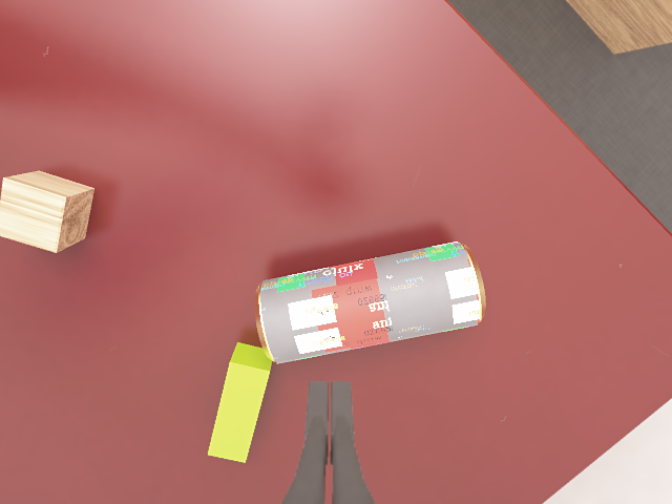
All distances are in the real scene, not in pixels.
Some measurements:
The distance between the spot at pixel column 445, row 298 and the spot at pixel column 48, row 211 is 0.231 m.
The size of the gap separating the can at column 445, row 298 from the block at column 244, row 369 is 0.012 m.
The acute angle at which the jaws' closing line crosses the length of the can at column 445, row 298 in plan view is 12 deg.
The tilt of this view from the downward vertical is 17 deg.
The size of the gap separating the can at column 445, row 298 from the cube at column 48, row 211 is 0.117 m.
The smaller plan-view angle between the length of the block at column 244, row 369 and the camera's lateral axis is 74 deg.
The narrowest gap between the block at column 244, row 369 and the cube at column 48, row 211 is 0.122 m.
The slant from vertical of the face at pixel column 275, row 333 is 82 deg.
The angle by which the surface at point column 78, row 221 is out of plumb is 0 deg.
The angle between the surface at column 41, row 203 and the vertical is 90 deg.
